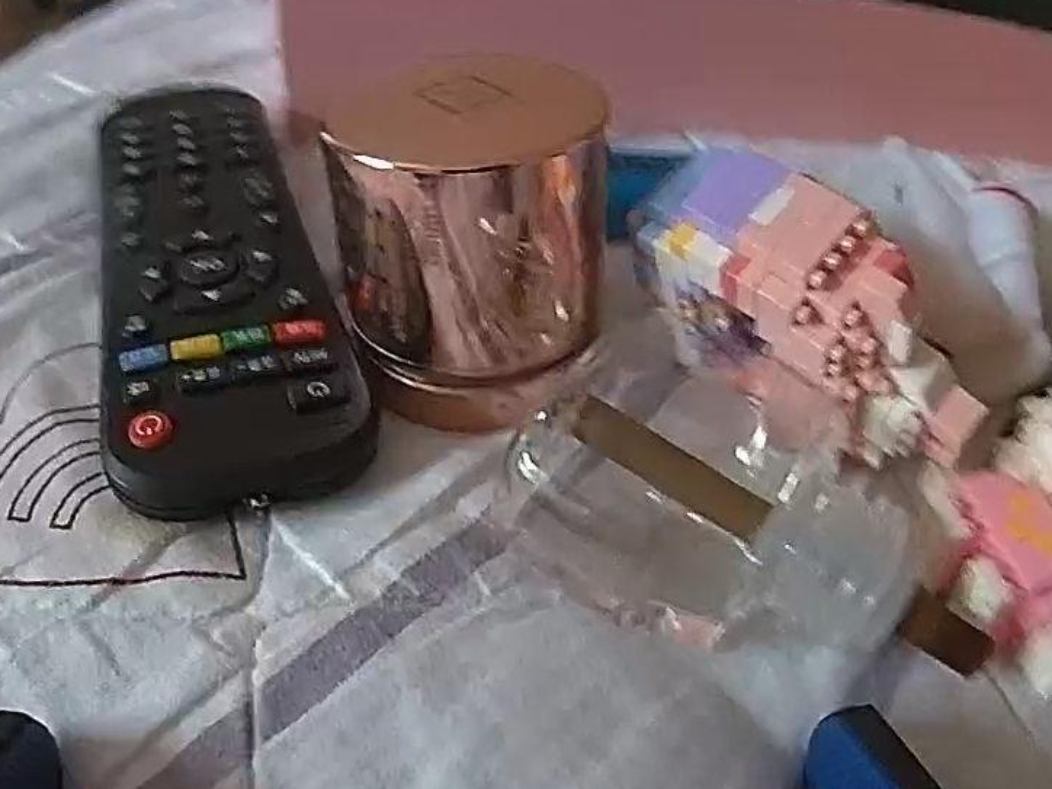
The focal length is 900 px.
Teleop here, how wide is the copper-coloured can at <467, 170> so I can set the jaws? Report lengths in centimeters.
4 cm
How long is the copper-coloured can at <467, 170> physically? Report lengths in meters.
0.06 m
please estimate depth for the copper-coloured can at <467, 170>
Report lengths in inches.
5 in
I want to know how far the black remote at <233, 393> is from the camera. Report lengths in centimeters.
14 cm
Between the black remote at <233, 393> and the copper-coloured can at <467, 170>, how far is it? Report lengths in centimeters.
5 cm
